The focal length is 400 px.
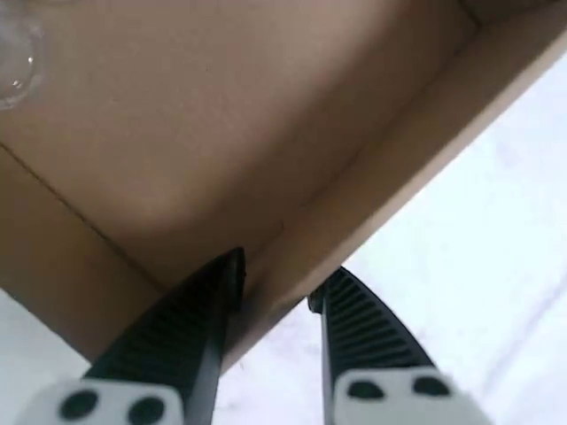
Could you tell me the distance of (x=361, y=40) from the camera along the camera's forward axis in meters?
0.16

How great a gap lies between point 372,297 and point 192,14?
0.12 meters

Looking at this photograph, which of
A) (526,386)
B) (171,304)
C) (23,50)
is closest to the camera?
(171,304)

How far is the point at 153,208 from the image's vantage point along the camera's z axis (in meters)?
0.16

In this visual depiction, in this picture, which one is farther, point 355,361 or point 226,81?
point 226,81

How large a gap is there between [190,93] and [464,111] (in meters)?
0.10

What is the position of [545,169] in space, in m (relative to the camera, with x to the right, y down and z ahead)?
(0.118, -0.020, 0.187)

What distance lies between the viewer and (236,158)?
0.16m

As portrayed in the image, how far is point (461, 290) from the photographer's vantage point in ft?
0.62

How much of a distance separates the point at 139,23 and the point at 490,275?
187mm

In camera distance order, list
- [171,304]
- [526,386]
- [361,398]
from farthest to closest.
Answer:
[526,386], [171,304], [361,398]

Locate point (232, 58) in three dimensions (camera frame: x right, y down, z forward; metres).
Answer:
(-0.023, -0.060, 0.156)

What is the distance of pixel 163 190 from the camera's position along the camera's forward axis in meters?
0.16

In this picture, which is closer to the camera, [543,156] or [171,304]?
[171,304]

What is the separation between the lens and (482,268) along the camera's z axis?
0.627 ft

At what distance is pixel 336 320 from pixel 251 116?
3.65 inches

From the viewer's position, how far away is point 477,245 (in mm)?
190

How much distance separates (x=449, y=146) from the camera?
112mm

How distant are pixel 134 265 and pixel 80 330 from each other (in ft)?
0.18

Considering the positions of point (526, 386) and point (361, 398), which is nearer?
point (361, 398)

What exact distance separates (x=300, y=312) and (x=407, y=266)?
2.12 inches

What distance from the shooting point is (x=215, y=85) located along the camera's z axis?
15.7 cm

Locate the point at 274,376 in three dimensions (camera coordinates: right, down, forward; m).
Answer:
(-0.008, 0.077, 0.188)
